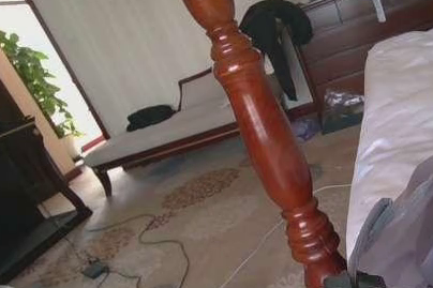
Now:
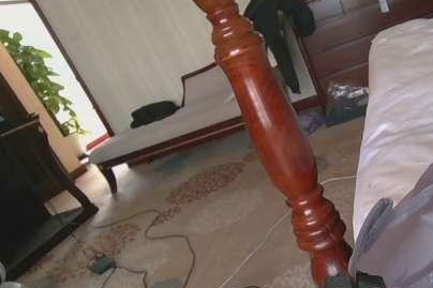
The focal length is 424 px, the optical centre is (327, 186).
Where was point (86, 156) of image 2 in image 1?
[81, 159]
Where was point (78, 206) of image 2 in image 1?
[72, 208]
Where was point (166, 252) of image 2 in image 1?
[160, 257]
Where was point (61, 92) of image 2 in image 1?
[57, 94]
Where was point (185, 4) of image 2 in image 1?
[184, 10]
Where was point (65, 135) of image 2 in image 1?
[61, 137]
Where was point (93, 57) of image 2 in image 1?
[90, 60]
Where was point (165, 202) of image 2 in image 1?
[160, 207]
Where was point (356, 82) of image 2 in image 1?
[352, 91]
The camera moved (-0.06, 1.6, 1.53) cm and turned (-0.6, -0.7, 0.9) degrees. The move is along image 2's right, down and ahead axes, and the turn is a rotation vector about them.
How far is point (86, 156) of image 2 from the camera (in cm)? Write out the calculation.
Same point in image 1: (81, 159)
Lens distortion: small
With the camera's turn undone = (81, 159) rotated by (0.6, 0.7, -0.9) degrees = (87, 159)
Disparity in y = 159 - 156 = 3 px, too small to triangulate
Estimated depth ≈ 533.7 cm
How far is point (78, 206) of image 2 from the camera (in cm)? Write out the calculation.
Same point in image 1: (72, 208)
Lens distortion: small
With the camera's turn undone = (72, 208) rotated by (0.6, 0.7, -0.9) degrees = (79, 207)
Disparity in x = 79 - 78 = 1 px, too small to triangulate
Estimated depth ≈ 337.2 cm
